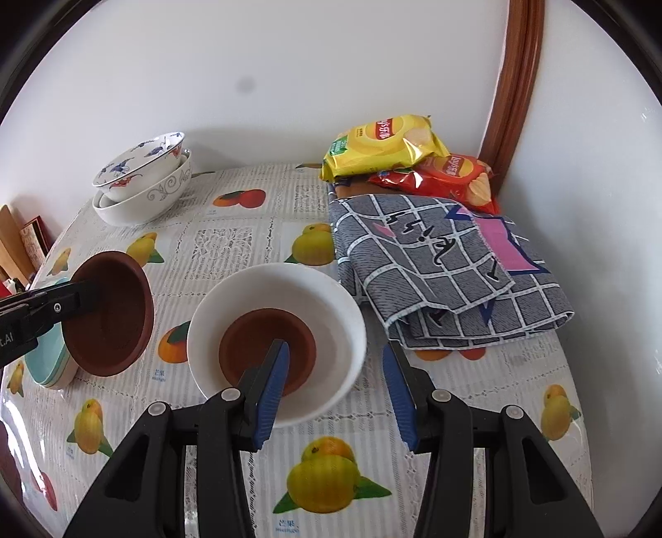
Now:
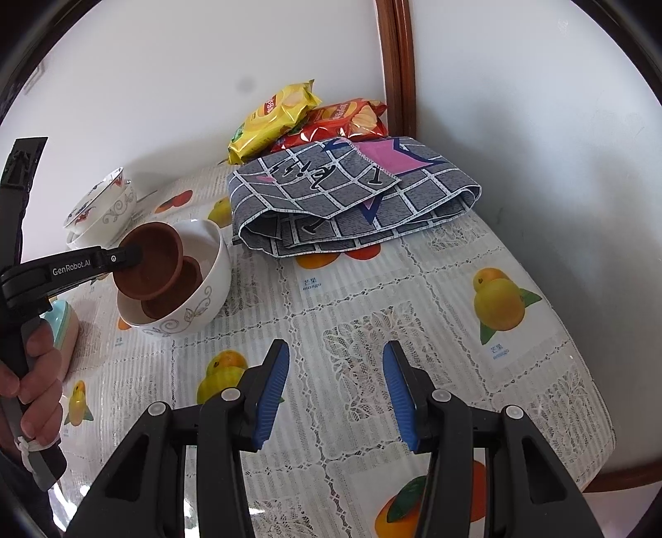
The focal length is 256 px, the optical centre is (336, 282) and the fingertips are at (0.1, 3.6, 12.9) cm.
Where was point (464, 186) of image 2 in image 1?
[565, 312]
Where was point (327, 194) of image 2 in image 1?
[450, 277]
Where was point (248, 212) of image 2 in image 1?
[399, 299]
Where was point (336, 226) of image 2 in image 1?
[459, 322]
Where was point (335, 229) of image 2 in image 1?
[458, 325]
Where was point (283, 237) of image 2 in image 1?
[412, 324]
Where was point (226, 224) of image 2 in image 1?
[318, 262]
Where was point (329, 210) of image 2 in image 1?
[456, 301]
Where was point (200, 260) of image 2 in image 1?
[314, 326]
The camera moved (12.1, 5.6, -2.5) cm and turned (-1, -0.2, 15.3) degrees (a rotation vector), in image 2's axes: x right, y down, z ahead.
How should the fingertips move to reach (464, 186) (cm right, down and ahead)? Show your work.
Same point in image 1: (565, 312)
Lens distortion: too large to triangulate
Estimated depth ≈ 21.5 cm
Right of the camera ≈ 12.5 cm
Down from the camera ≈ -9.3 cm
From the fingertips = (right, down, depth) - fingertips = (12.5, -9.3, 21.5) - (0.1, 3.6, 12.9) = (12.4, -12.9, 8.6) cm
Between the fingers? no
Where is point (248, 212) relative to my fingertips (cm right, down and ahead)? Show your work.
Same point in image 1: (399, 299)
Lens distortion: small
Corrected for the turn = (399, 299) rotated by (1, 0.2, -15.3) degrees = (402, 277)
Parallax in x = 402 - 248 = 154 px
Pixels from centre = 402 - 336 = 66 px
Depth = (focal length · move right - pixels from centre · move ahead) / parallax = (256 · 12.1 - 66 · (-2.5)) / 154 = (3097.6 - (-165)) / 154 = 3262.6 / 154 = 21.2 cm
Right of the camera ≈ -7.8 cm
Down from the camera ≈ -6.2 cm
From the fingertips = (right, down, depth) - fingertips = (-7.8, -6.2, 21.2) - (0.1, 3.6, 12.9) = (-7.9, -9.8, 8.3) cm
Between the fingers? no
